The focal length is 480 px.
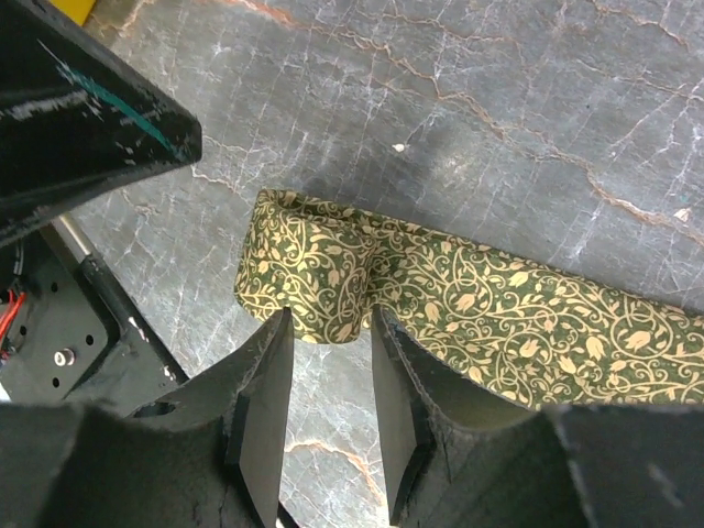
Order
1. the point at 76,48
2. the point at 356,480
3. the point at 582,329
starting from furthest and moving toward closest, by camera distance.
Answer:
the point at 356,480
the point at 582,329
the point at 76,48

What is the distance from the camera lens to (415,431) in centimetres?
7.4

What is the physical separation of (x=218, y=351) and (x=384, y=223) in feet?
0.361

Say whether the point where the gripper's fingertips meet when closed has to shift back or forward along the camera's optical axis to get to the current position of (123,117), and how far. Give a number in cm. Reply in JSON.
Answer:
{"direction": "back", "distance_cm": 3.9}

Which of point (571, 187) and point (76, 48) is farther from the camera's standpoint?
point (571, 187)

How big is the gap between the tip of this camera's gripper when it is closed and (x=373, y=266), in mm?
54

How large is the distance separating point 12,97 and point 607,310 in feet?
0.590

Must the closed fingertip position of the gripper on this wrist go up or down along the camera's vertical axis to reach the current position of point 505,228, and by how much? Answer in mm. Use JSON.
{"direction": "up", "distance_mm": 31}

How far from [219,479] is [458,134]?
16.7cm

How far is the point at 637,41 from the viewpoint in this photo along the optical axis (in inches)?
6.73

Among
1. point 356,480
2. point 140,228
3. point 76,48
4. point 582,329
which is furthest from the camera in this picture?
point 140,228

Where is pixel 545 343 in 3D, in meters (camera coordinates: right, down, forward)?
(0.070, 0.029, 0.174)

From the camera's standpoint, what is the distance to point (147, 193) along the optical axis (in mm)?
254

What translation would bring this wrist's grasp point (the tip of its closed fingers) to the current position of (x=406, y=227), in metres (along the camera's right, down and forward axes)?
(0.029, -0.033, 0.051)

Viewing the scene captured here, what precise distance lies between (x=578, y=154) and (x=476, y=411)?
0.140 m

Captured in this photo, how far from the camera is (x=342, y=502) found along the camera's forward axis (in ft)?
0.723

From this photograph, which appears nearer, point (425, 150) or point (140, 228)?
point (425, 150)

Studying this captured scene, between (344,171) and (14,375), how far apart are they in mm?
254

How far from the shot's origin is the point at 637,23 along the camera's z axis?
171mm

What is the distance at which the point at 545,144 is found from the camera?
0.183m

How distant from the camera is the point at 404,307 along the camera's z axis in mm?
193

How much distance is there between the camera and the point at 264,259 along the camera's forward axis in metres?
0.175

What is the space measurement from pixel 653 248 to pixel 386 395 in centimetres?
12.0

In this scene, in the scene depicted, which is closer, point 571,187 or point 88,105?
point 88,105

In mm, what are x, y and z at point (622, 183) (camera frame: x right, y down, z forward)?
(98, -29, 175)

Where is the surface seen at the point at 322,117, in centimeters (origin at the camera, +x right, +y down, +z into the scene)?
(-1.3, -6.7, 21.5)

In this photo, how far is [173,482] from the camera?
2.02 inches
